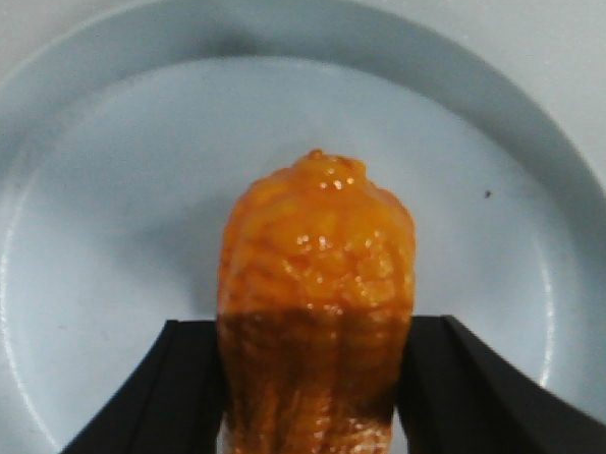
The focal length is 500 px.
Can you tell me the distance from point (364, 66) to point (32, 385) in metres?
0.132

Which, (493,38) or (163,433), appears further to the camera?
(493,38)

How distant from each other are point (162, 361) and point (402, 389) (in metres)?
0.049

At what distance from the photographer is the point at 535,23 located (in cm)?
11.6

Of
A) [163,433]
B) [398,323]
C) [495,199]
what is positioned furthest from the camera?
[495,199]

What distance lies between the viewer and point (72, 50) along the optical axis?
0.356 ft

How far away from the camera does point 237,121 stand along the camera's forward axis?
12.7 cm

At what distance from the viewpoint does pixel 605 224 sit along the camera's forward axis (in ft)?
0.387

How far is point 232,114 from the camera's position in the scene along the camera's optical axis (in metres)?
0.127

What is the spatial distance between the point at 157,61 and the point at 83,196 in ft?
0.140

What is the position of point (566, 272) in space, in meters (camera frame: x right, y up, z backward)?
(0.068, -0.012, -0.131)

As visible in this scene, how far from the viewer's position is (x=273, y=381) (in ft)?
0.326

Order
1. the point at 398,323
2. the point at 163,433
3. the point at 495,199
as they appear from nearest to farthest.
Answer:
the point at 163,433 → the point at 398,323 → the point at 495,199

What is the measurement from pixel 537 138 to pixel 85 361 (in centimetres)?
13.6

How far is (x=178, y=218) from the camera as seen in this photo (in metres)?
0.135

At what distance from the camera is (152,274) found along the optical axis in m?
0.140

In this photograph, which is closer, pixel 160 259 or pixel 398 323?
pixel 398 323

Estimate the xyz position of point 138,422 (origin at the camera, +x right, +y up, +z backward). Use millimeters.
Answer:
(-27, -32, -82)

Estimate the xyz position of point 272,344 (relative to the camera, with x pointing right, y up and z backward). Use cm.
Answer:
(-0.6, -2.3, -9.8)

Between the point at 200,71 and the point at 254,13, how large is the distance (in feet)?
0.070

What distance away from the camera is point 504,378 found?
8.7cm

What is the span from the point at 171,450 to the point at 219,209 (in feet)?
0.226

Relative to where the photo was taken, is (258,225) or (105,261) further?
(105,261)
